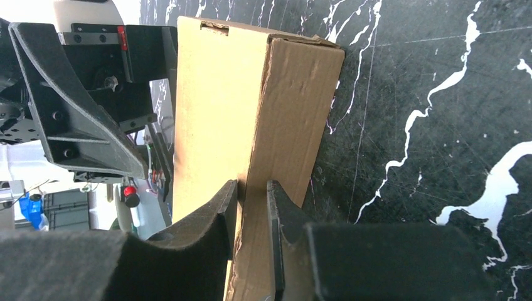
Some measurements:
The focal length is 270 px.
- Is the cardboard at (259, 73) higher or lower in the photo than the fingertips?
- higher
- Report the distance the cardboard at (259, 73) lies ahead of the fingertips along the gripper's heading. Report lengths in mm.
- 20 mm
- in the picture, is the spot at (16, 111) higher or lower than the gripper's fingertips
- higher
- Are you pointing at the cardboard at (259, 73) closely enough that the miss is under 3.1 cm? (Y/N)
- N
